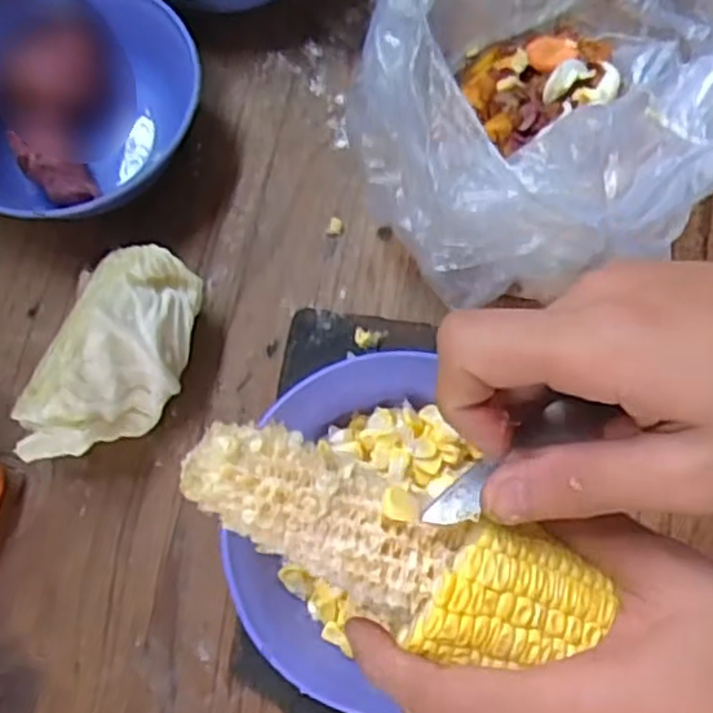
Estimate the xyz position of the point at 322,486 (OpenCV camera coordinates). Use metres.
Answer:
(-0.010, 0.039, 0.239)

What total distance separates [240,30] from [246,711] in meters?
0.394

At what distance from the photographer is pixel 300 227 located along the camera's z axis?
0.456m

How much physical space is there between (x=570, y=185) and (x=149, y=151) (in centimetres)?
26.8

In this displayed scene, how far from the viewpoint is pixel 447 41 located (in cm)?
48.1

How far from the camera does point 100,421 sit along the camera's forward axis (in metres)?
0.381

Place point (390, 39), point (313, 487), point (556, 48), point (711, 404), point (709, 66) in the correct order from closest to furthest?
1. point (711, 404)
2. point (313, 487)
3. point (390, 39)
4. point (709, 66)
5. point (556, 48)

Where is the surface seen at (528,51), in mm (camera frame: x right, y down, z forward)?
(96, -170, 454)

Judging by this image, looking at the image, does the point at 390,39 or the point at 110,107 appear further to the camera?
the point at 110,107

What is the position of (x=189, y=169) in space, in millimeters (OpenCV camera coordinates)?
(-98, -109, 471)

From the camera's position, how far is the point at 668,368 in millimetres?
202

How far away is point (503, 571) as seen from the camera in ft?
0.777

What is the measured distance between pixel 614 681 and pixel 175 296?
271mm

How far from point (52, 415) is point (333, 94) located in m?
0.251

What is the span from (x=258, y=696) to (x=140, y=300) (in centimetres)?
19.3

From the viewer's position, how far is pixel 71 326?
373 mm

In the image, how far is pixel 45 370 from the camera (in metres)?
0.366

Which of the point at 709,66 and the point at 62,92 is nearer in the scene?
the point at 709,66

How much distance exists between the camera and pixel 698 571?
0.765 ft

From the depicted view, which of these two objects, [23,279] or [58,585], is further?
[23,279]

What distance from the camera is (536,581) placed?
0.786ft

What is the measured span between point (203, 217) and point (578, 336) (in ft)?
0.988

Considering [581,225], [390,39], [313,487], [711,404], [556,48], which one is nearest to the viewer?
[711,404]
